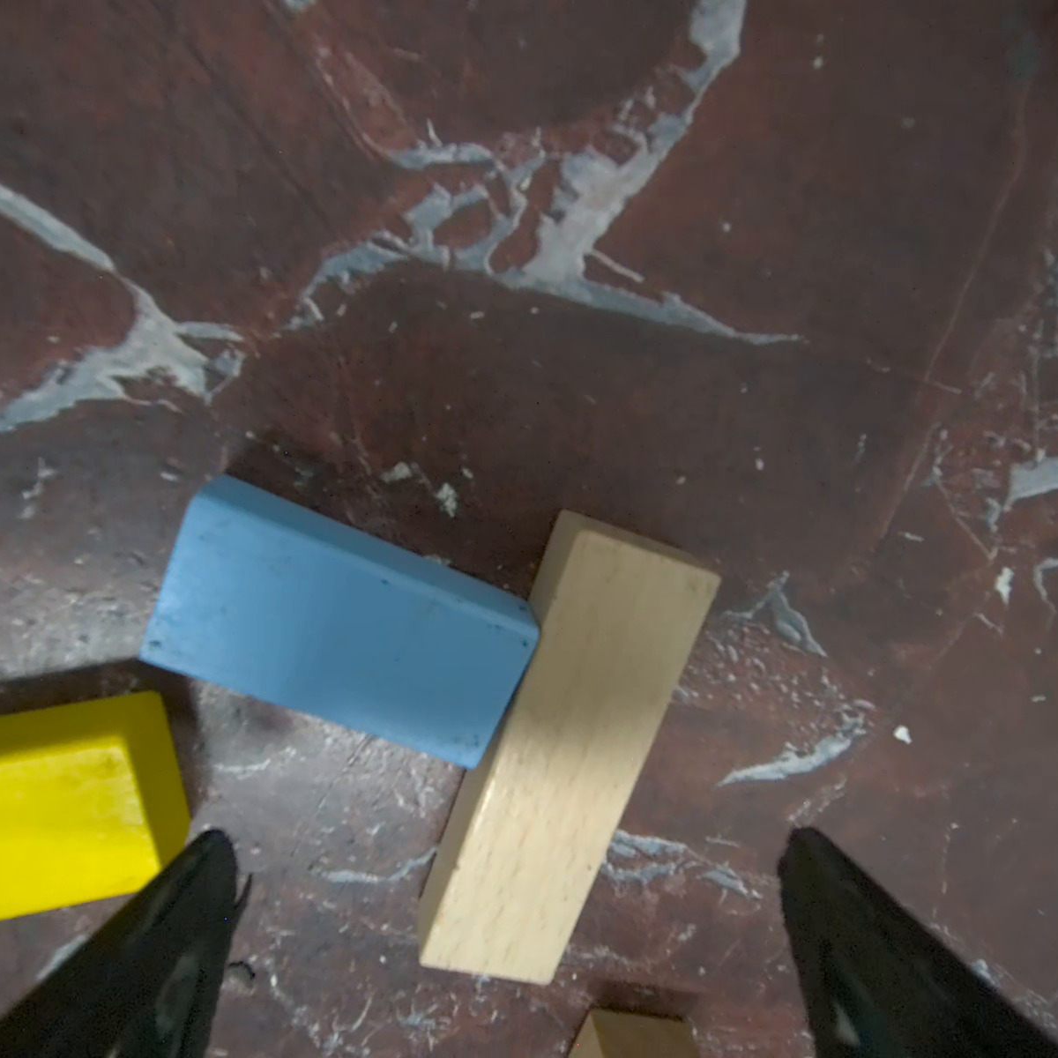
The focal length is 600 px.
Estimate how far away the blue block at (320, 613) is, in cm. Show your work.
Real size ≈ 6.0 cm
Opposite edges: (169, 563), (519, 680)
Size in pixels = √((519 - 169)² + (680 - 563)²) = 369 px
Depth = focal length × real size / size in pixels = 600 × 6.0 / 369 = 9.8 cm
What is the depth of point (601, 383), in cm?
11.1
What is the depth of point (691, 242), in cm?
10.8
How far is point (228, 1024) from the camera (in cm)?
13.4
